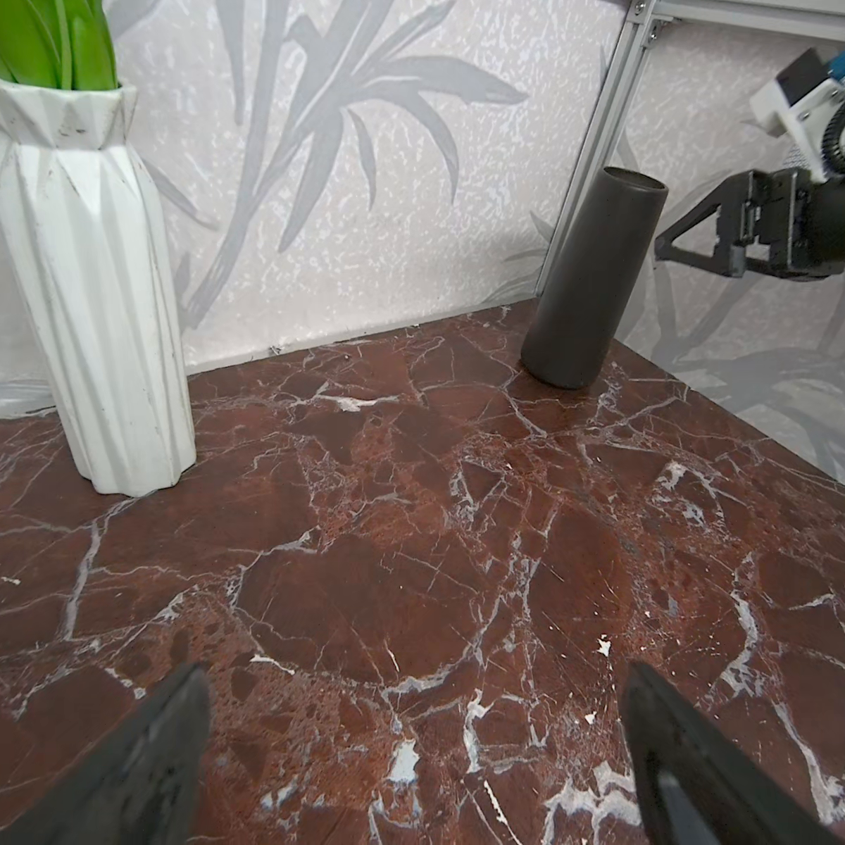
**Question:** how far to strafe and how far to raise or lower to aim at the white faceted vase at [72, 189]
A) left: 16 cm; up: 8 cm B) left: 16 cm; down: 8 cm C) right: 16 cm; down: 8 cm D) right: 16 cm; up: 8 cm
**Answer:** A

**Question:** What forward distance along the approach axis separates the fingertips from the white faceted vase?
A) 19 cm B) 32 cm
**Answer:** A

